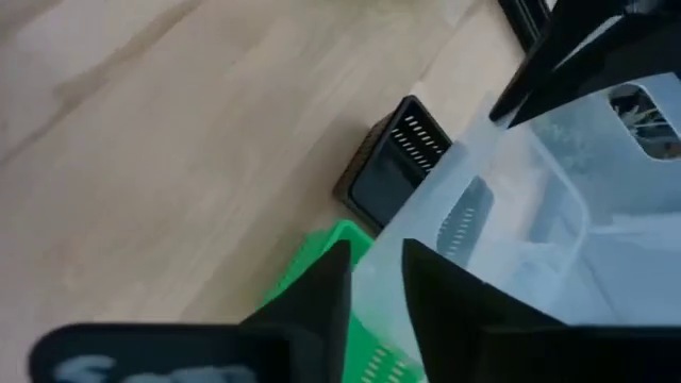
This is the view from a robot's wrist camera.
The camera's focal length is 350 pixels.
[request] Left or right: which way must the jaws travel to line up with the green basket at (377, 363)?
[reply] right
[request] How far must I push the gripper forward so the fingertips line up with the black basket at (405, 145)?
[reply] 0.249 m
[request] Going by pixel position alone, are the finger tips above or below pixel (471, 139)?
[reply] below
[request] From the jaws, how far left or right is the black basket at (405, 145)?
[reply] right: 0.053 m
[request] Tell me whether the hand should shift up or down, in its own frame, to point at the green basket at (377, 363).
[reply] down
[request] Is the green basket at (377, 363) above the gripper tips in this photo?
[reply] no
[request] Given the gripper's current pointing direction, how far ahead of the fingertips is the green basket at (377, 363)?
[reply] 0.149 m
